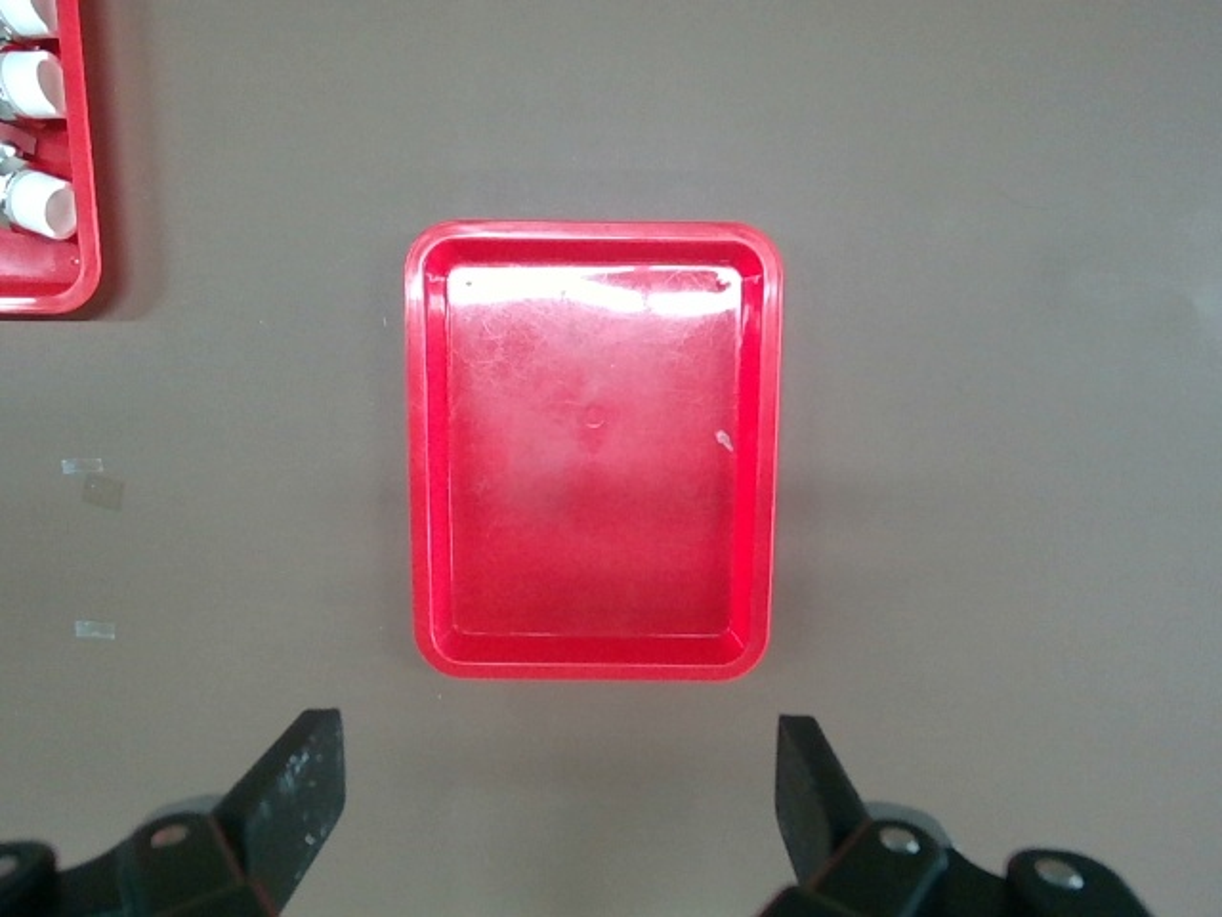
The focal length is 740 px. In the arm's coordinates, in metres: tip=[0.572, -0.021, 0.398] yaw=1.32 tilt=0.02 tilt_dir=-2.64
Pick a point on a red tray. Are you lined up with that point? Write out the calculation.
Red tray: at (596, 362)
Going straight down, the gripper lands at: (603, 485)
Offset right in the image ≈ -0.003 m
Offset up in the image ≈ 0.093 m
Image right, in the arm's axes = (cos(yaw), sin(yaw)) = (cos(1.32), sin(1.32)) = (0.248, 0.969)
Image up, in the arm's axes = (-sin(yaw), cos(yaw)) = (-0.969, 0.248)
Move = offset right × image right + offset up × image up = -0.003 × (0.248, 0.969) + 0.093 × (-0.969, 0.248) = (-0.091, 0.020) m
Goal = tip + move = (0.572, -0.021) + (-0.091, 0.020) = (0.481, -0.001) m
Distance to move = √((-0.091)² + 0.020²) = 0.093 m
Lined up (within 0.02 m)? 0.093 ≥ 0.02, so no
